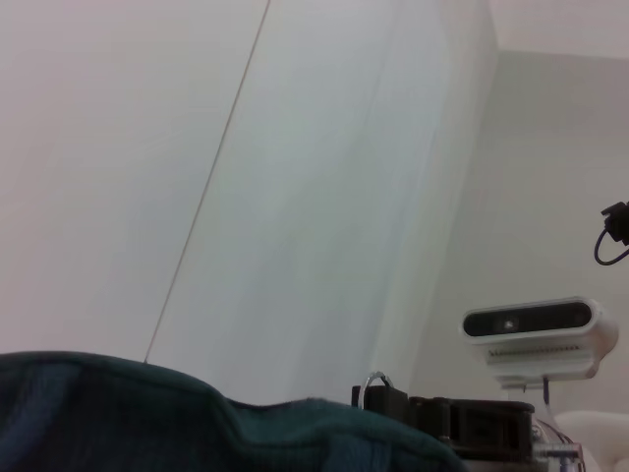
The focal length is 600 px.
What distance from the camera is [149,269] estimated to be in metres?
0.636

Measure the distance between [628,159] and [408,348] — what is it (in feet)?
2.538

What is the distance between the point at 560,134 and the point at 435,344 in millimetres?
685

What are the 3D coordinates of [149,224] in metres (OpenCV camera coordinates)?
(-0.164, -0.015, 0.622)

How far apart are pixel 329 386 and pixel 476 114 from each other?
36.40 inches

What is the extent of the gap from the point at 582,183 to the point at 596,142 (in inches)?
4.84

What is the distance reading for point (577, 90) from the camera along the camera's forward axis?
1.706m

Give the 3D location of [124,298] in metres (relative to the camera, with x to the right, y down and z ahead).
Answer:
(-0.187, 0.061, 0.613)

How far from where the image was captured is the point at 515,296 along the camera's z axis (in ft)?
5.343

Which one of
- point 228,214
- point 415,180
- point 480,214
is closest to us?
point 228,214

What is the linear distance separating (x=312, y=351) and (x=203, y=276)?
1.244 ft

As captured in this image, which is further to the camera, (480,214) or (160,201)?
(480,214)

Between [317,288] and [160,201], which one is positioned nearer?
[160,201]

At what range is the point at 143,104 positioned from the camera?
0.581 m

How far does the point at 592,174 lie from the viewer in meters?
1.636

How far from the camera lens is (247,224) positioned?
2.551 feet

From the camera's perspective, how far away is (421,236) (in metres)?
1.466

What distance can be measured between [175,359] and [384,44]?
0.653 m

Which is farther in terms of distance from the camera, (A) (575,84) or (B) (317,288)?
(A) (575,84)

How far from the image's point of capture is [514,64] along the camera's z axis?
1.788m

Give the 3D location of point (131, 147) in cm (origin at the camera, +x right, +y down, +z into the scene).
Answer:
(-17.0, -8.7, 57.9)

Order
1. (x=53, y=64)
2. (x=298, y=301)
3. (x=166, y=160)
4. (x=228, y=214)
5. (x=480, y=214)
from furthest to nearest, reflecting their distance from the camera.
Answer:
(x=480, y=214), (x=298, y=301), (x=228, y=214), (x=166, y=160), (x=53, y=64)

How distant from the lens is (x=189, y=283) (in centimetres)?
69.9
